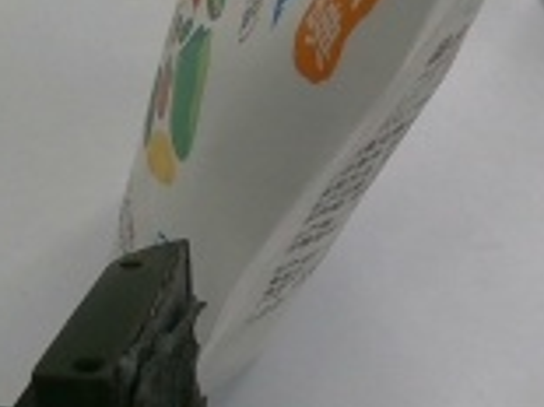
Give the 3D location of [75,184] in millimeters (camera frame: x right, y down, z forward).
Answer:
(-46, -4, 183)

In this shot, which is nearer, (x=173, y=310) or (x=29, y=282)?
(x=173, y=310)

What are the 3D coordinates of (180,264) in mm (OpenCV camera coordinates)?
(-11, 8, 94)

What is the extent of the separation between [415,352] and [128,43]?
111 mm

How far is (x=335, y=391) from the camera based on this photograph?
0.17 metres

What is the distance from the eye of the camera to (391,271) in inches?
7.77

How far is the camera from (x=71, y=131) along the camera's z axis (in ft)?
0.63

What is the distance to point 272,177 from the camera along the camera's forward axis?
4.17 inches

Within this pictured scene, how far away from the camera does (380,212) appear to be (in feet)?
0.68

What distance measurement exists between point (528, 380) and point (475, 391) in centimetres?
1.7

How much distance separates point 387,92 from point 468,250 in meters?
0.12

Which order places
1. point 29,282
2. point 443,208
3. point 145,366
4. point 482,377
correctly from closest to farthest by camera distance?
1. point 145,366
2. point 29,282
3. point 482,377
4. point 443,208

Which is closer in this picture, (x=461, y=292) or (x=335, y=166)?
(x=335, y=166)

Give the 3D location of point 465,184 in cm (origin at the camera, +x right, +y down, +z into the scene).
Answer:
(5.7, -0.5, 22.2)

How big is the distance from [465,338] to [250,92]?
11.7 centimetres

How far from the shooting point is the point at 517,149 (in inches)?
9.32

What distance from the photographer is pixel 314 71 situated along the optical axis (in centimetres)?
9.7

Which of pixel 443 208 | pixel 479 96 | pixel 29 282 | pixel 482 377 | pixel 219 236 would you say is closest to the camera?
pixel 219 236

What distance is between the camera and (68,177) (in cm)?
18.4

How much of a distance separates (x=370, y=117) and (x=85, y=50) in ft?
0.42

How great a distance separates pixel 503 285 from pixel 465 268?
1.2 centimetres

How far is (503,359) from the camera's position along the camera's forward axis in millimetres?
194

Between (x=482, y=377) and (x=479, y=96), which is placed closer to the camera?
(x=482, y=377)
